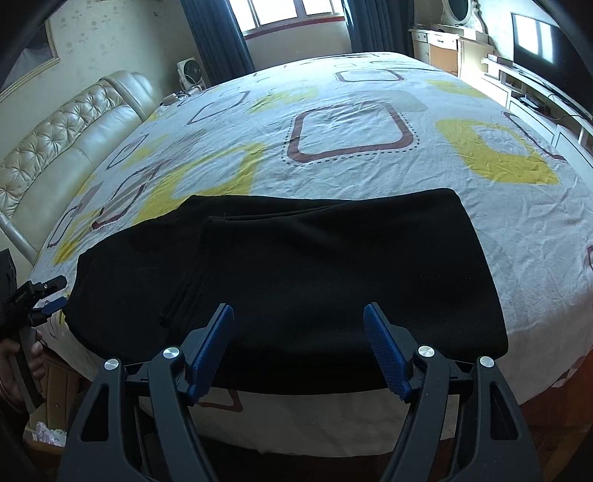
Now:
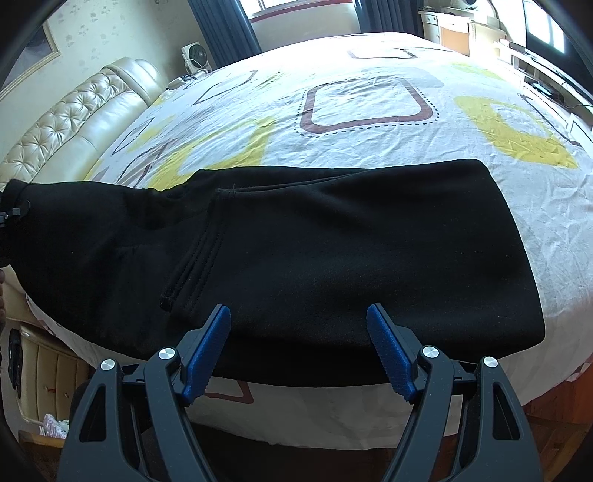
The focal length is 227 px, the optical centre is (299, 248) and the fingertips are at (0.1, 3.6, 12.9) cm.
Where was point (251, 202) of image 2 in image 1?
[240, 230]
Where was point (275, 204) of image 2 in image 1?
[263, 232]
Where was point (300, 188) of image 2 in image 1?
[285, 218]
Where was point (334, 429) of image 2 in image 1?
[318, 437]
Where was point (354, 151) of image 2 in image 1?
[335, 180]
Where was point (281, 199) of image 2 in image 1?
[268, 227]
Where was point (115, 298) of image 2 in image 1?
[113, 314]
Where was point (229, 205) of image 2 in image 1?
[220, 232]
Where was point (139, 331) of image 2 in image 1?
[137, 345]
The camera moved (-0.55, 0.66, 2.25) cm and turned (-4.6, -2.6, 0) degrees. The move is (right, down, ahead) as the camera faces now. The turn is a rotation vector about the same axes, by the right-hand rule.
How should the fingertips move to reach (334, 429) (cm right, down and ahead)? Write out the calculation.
Match in image 1: (318, 437)
Lens distortion: too large to triangulate
Depth by eye ≈ 15.0 cm
Right of the camera ≈ 3.1 cm
Down from the camera ≈ 15.9 cm
Offset = (right, down, depth) − fingertips = (3.1, 15.9, 15.0) − (0.1, 3.6, 12.9) = (3.0, 12.3, 2.1) cm
Between the fingers? no
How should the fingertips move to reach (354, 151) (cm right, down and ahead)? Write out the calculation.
Match in image 1: (335, 180)
Lens distortion: small
With the camera's turn undone = (335, 180) rotated by (4.6, 2.6, 0) degrees = (347, 159)
Parallax in y = 159 − 151 = 8 px, too small to triangulate
Depth by eye ≈ 24.0 cm
Right of the camera ≈ 6.3 cm
Down from the camera ≈ -11.3 cm
Offset = (right, down, depth) − fingertips = (6.3, -11.3, 24.0) − (0.1, 3.6, 12.9) = (6.2, -14.9, 11.1) cm
Between the fingers? no
